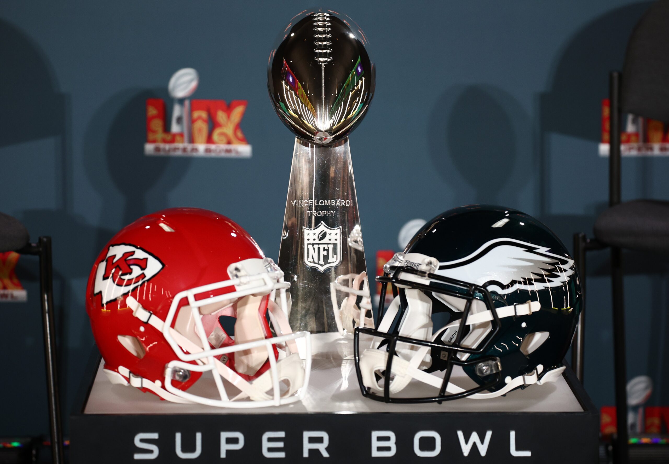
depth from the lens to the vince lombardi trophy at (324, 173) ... 160.7 cm
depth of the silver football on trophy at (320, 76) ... 150.1 cm
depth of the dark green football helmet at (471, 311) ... 141.2 cm
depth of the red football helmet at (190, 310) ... 138.6 cm
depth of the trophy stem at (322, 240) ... 160.1 cm
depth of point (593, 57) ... 210.4 cm
